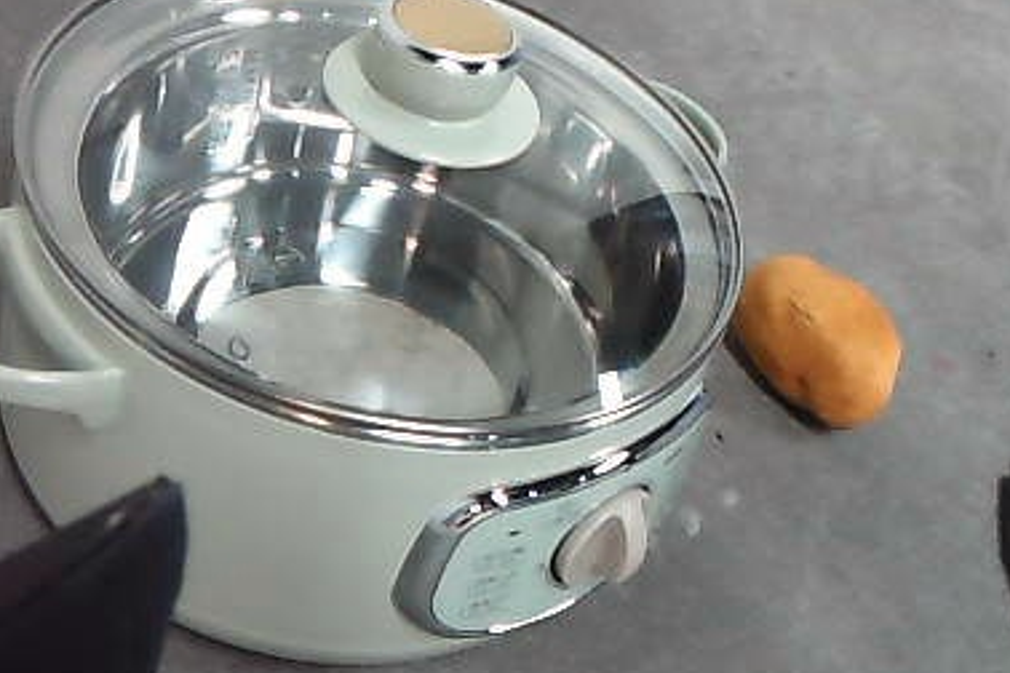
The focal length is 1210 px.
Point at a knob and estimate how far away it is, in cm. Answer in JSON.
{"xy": [602, 551], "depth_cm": 37.8}
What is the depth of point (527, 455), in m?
0.343
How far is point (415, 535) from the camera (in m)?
0.349
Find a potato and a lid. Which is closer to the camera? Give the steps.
Potato: at (821, 337), depth: about 56.0 cm
Lid: at (356, 190), depth: about 49.6 cm
Comparison: 49.6 < 56.0
Answer: lid
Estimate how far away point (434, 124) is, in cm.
37.5
